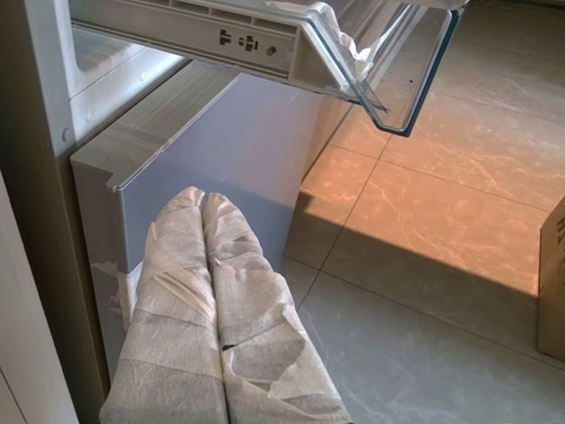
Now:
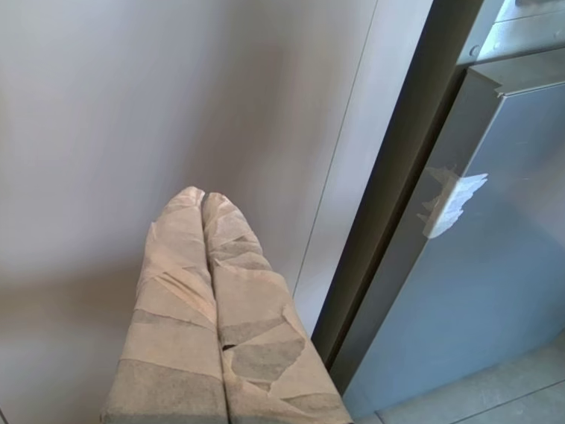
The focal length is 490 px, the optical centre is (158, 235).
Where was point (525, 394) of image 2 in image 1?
[423, 379]
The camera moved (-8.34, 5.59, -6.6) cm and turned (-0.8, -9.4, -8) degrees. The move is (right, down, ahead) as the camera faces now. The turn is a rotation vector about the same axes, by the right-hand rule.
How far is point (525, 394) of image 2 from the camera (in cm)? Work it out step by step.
Same point in image 1: (423, 379)
Lens distortion: small
Corrected for the turn = (423, 379) rotated by (0.8, 9.4, 8) degrees = (510, 432)
Parallax in y = 432 - 394 = 38 px
Pixels from centre = 432 - 235 = 197 px
Depth = (focal length * move down - pixels from centre * move ahead) / parallax = (490 * 5.59 - 197 * (-6.6)) / 38 = (2739.1 - (-1300.2)) / 38 = 4039.3 / 38 = 106.3 cm
